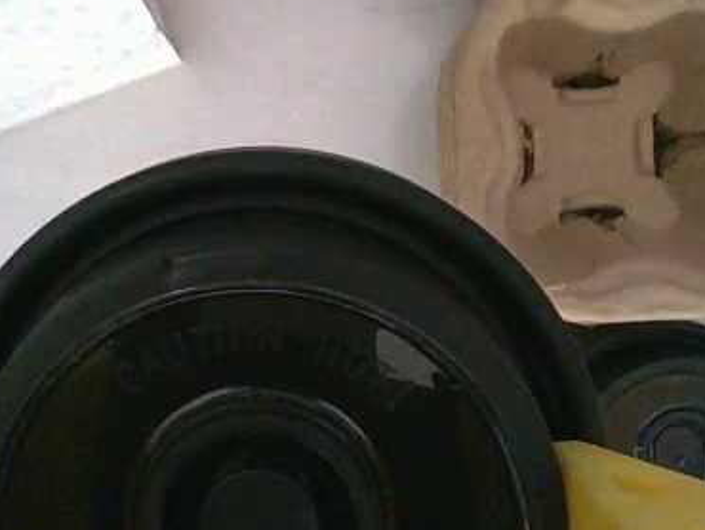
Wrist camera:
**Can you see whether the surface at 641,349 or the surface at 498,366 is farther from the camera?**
the surface at 641,349

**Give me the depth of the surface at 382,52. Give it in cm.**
approximately 29.3cm

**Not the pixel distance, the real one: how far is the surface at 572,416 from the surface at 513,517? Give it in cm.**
approximately 2.2cm

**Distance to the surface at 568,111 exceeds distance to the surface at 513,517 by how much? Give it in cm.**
approximately 17.8cm

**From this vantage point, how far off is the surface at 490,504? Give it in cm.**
approximately 8.6cm

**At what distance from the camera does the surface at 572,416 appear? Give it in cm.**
approximately 10.3cm

